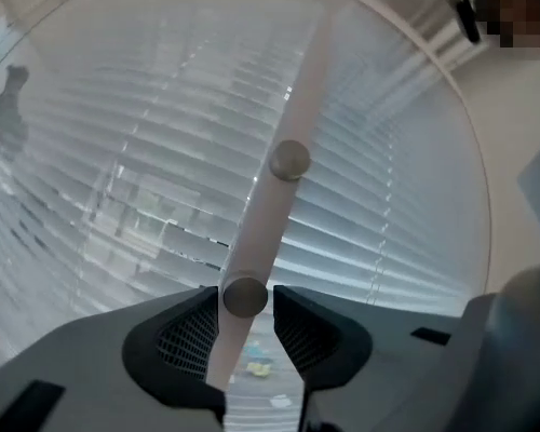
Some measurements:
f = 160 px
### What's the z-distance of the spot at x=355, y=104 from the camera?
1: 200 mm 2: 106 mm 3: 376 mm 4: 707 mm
1: 200 mm

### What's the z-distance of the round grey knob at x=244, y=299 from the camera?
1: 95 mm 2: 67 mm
1: 95 mm

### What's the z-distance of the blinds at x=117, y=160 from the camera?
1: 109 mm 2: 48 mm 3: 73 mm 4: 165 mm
1: 109 mm

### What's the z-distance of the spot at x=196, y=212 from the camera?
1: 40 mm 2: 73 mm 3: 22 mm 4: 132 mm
4: 132 mm

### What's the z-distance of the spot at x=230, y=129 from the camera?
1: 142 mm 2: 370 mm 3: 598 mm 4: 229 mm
1: 142 mm

